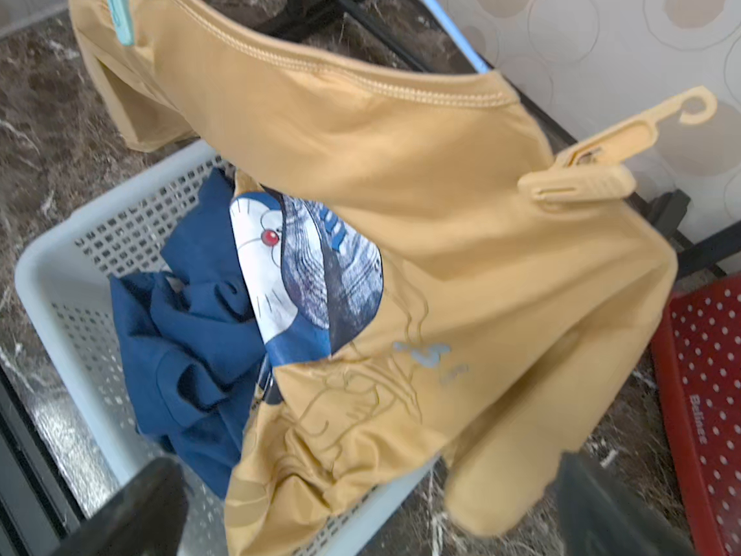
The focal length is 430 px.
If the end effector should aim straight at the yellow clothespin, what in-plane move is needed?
I'd say 8.4 centimetres to the right and 2.1 centimetres up.
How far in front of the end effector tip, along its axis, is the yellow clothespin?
Roughly 10.9 centimetres ahead of the tips.
